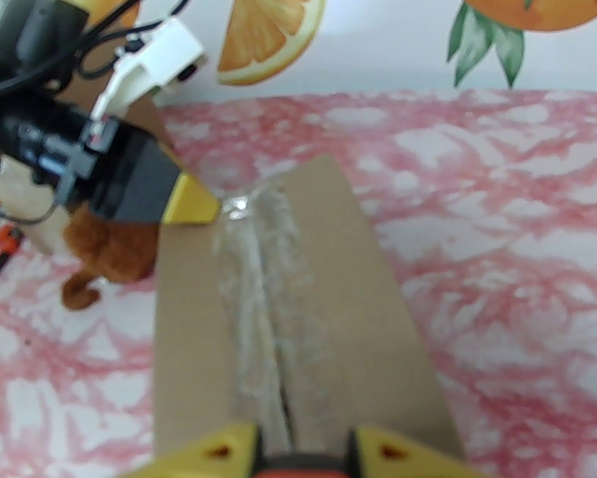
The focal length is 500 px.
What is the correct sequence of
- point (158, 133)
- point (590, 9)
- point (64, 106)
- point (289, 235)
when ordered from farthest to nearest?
point (158, 133) > point (590, 9) > point (64, 106) > point (289, 235)

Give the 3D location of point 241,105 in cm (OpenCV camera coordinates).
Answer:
(-8.9, -20.5, 74.1)

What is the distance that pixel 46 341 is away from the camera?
1.693 ft

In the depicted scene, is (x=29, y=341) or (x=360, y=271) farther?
(x=29, y=341)

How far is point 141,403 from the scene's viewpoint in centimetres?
43.0

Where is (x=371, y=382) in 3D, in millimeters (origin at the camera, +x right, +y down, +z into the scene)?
(32, 64, 212)

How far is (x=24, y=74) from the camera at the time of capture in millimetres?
293

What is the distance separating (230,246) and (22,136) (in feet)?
0.57

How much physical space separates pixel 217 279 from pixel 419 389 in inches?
5.43

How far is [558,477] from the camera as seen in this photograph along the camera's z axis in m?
0.28

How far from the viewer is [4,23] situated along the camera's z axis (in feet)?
0.89

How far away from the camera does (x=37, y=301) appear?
1.866ft

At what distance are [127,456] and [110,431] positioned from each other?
1.36 inches

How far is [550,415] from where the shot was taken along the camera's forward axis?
1.049ft

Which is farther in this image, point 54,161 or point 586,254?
point 586,254

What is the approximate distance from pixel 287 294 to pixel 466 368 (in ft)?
0.64

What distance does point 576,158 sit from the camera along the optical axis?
0.48m

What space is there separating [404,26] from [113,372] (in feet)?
1.81

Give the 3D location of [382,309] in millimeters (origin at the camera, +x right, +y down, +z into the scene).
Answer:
(41, 35, 239)

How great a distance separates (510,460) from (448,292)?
0.17m

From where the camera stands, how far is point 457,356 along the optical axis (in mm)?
380

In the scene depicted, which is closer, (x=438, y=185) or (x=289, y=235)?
(x=289, y=235)

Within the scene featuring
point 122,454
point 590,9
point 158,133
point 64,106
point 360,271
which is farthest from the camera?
point 158,133
